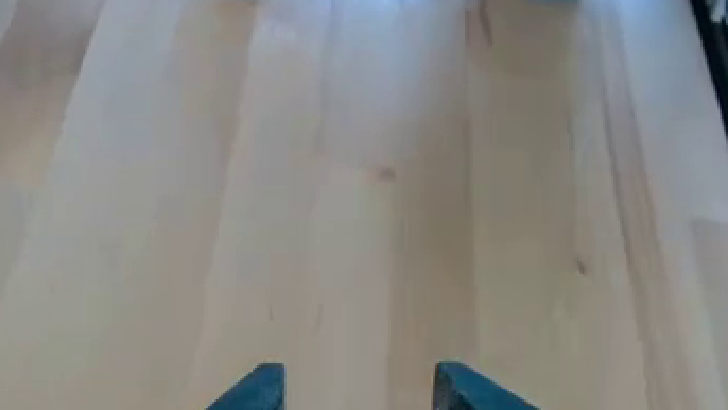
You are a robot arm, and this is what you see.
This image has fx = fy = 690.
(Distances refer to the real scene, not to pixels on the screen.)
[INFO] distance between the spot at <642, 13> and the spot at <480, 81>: 17.3 cm
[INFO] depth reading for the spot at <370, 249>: 37.4 cm
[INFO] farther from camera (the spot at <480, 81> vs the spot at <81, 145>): the spot at <480, 81>
